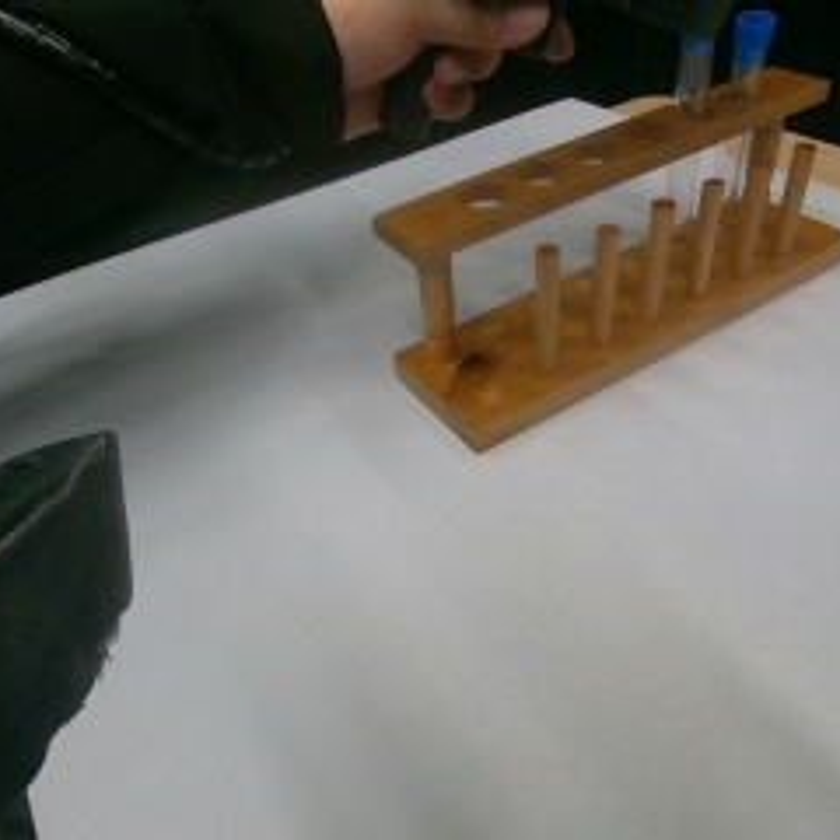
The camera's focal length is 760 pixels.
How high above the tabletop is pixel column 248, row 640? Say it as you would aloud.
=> Zero millimetres.
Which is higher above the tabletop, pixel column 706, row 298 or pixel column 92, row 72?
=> Pixel column 92, row 72.
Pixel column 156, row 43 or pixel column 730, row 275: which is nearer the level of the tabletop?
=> Pixel column 730, row 275.
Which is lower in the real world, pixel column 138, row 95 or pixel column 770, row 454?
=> Pixel column 770, row 454.
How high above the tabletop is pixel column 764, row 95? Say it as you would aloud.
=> Eighty-four millimetres.
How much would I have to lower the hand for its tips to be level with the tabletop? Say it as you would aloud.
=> One hundred forty millimetres.
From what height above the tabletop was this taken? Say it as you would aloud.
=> Two hundred twenty millimetres.
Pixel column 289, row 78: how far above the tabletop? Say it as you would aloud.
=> One hundred thirty-one millimetres.
